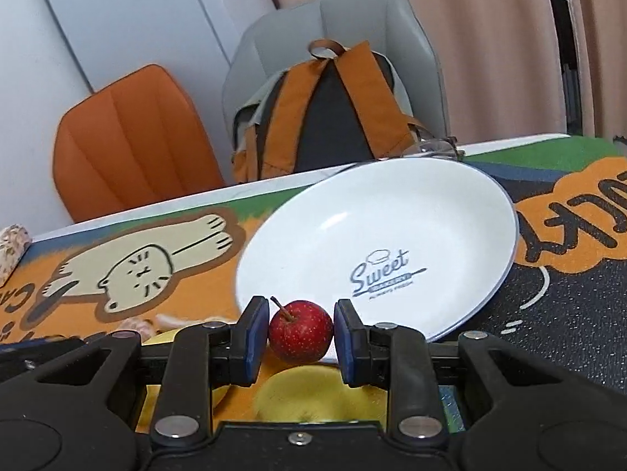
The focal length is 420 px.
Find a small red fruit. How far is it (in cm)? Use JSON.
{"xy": [302, 330], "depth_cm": 12.8}
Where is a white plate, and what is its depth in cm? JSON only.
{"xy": [416, 240], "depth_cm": 31.7}
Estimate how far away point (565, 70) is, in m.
1.268
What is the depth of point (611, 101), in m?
1.206
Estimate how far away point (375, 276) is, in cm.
30.4
